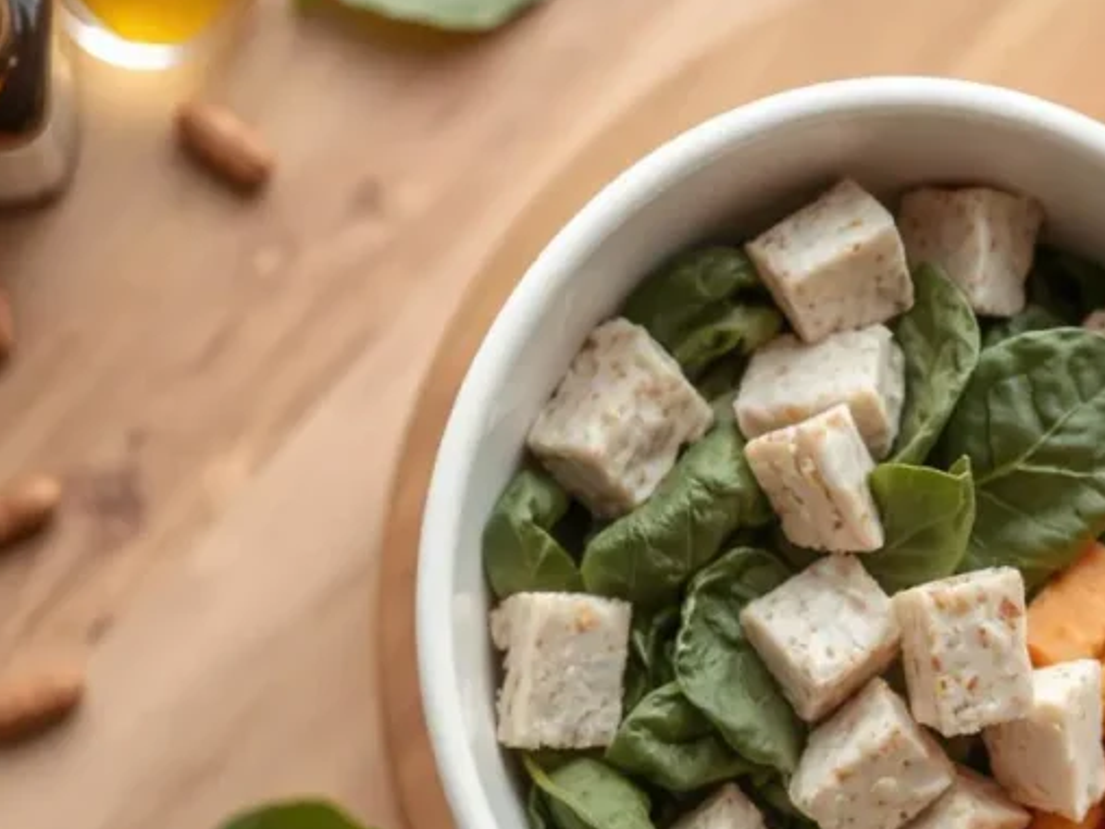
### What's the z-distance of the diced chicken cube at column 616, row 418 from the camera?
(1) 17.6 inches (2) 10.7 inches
1

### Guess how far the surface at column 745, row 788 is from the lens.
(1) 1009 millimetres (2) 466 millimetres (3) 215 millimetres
2

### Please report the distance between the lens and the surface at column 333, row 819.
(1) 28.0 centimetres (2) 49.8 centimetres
2

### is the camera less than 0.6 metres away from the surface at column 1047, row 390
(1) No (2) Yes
2

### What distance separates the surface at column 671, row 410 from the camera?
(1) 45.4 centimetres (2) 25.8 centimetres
1

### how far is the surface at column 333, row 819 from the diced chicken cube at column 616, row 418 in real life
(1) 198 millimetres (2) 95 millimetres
2

